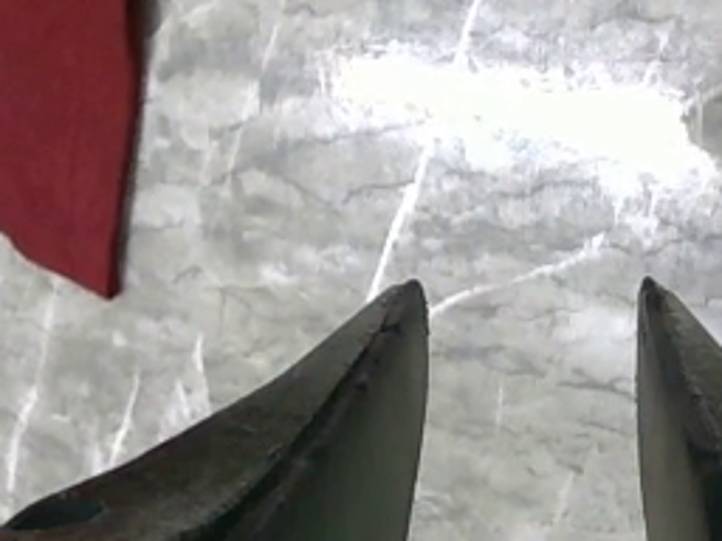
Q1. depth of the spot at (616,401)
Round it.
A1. I'd say 21 cm.

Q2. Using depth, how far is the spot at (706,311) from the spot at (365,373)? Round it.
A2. Estimated: 10 cm.

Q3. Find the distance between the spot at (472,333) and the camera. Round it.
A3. Somewhere near 22 cm.

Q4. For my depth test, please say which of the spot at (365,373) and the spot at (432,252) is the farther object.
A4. It would be the spot at (432,252).

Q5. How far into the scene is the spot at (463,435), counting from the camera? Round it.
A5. 23 cm, roughly.

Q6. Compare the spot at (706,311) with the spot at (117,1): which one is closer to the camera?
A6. That would be the spot at (706,311).

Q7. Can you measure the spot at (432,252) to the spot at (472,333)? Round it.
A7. roughly 2 cm

